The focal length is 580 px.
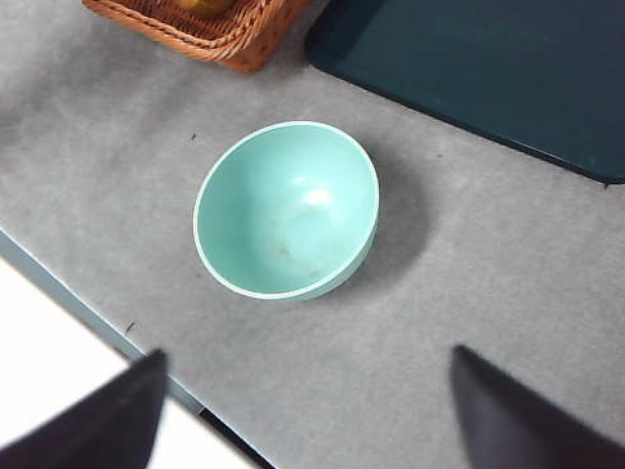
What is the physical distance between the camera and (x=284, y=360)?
37.5cm

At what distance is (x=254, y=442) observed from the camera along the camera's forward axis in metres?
0.359

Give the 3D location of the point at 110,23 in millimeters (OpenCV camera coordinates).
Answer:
(-193, -201, 552)

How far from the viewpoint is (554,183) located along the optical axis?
14.51 inches

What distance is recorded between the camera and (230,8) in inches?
19.64

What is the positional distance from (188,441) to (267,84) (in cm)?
27.5

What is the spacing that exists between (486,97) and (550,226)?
0.102m

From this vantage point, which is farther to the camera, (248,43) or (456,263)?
(248,43)

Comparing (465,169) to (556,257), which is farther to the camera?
(465,169)

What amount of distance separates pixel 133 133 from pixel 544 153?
1.060 ft

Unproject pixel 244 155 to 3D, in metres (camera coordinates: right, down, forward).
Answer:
(-0.047, -0.054, 0.396)

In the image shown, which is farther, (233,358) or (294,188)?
(294,188)

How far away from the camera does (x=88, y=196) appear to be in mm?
476

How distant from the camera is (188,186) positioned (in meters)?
0.452

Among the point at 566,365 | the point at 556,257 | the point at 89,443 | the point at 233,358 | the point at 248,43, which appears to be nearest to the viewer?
the point at 89,443

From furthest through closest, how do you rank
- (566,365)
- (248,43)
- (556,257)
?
(248,43)
(556,257)
(566,365)

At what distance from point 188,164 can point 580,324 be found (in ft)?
0.985

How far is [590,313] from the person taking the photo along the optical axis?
0.334 meters

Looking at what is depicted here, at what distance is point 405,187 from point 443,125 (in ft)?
0.176

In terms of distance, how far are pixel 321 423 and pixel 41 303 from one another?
0.788 ft

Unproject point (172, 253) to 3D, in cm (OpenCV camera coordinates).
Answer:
(-10.5, 1.4, 43.2)

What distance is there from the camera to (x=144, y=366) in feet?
0.364

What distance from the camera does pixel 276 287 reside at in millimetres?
373
